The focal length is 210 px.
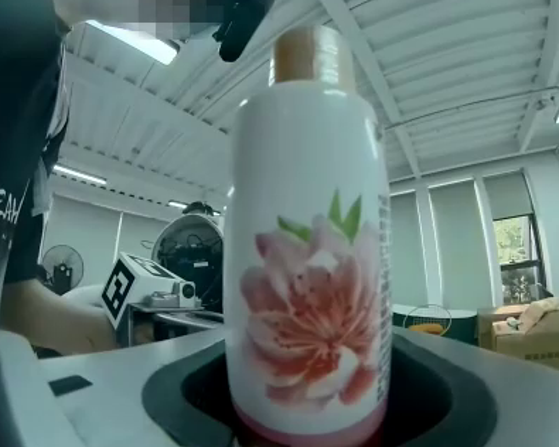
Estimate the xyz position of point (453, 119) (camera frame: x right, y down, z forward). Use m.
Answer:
(2.004, -1.264, 1.872)

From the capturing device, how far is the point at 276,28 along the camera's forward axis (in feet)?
4.217

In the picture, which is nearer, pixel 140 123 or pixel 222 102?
pixel 222 102

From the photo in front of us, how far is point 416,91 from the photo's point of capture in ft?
5.383

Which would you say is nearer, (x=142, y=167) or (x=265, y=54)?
(x=265, y=54)

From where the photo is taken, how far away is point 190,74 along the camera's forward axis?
5.627 feet

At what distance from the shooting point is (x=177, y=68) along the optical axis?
5.390ft

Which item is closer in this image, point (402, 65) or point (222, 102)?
point (402, 65)

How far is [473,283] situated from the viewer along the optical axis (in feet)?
7.408

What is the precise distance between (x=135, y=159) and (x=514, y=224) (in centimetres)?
607.6

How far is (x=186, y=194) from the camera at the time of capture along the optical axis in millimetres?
4189

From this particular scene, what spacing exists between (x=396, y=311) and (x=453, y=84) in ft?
8.812

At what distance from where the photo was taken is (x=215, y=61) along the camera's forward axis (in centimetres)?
159.1

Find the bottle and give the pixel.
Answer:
[307,277]

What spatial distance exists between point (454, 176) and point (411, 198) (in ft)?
2.644

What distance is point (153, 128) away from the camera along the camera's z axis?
8.126 feet

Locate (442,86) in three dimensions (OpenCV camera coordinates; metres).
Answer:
(1.529, -1.365, 1.505)

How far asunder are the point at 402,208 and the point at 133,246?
593.3 centimetres
